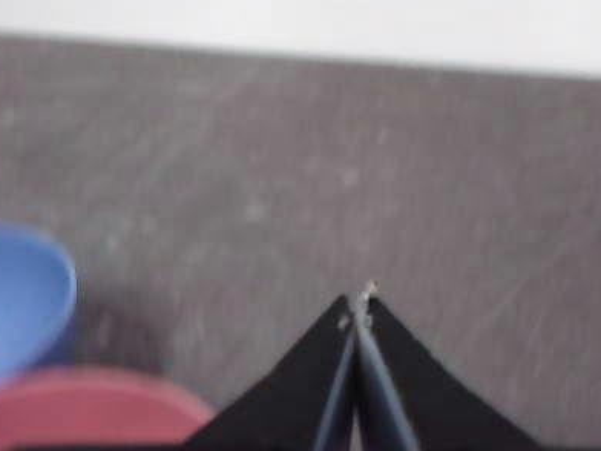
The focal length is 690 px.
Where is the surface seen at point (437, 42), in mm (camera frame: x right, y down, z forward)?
(159, -213, 782)

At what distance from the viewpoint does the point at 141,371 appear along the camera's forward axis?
1.302ft

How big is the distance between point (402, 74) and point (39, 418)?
1.907 ft

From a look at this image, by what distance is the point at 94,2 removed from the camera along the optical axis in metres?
0.844

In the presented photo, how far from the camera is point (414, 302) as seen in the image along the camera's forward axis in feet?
1.436

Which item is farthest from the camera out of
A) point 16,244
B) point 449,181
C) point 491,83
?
point 491,83

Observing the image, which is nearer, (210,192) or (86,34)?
(210,192)

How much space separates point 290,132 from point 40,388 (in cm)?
39.9

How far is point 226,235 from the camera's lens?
0.505m

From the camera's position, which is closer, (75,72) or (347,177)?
(347,177)

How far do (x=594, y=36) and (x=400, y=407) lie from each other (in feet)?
2.493

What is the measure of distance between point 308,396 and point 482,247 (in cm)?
41.2

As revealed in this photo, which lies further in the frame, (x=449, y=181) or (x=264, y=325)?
(x=449, y=181)

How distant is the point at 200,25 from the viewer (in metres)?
0.832

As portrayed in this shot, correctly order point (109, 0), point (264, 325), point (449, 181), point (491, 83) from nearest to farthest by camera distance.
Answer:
point (264, 325)
point (449, 181)
point (491, 83)
point (109, 0)

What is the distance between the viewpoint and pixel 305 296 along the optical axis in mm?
445

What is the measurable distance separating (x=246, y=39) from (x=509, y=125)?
34.6 cm

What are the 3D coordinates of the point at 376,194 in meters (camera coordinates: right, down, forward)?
(0.061, -0.025, 0.548)

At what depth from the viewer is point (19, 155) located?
607 millimetres

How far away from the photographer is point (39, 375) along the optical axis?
1.009 feet

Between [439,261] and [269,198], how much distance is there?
5.80 inches

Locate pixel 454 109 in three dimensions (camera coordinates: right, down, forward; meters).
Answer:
(0.155, -0.117, 0.681)

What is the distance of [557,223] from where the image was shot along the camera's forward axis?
1.669ft
